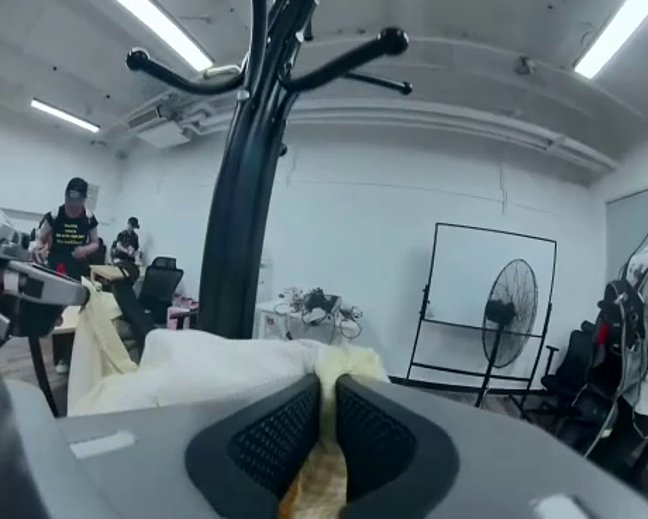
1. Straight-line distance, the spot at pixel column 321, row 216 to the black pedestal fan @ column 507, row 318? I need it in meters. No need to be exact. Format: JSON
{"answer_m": 2.0}
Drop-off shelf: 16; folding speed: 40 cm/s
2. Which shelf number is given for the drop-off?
The drop-off shelf is number 16.
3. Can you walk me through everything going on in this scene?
A gripper with two dark, textured fingers is holding a pale yellowish cloth, with white fabric and a tall black stand with curved hooks just beyond it. Behind that is a white-walled room with a whiteboard on a frame, a black pedestal fan, office chairs and a table piled with cables and equipment. Two people in dark caps are over on the left, under bright strip lights.
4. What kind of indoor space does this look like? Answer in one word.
Workshop
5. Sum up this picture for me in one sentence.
A gripper holds a pale yellowish cloth in front of a black hooked stand, in a white room with a fan, a whiteboard and two people in the background.
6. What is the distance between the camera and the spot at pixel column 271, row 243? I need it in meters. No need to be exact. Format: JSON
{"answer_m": 2.5}
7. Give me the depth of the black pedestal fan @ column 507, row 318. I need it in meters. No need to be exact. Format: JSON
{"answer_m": 1.2}
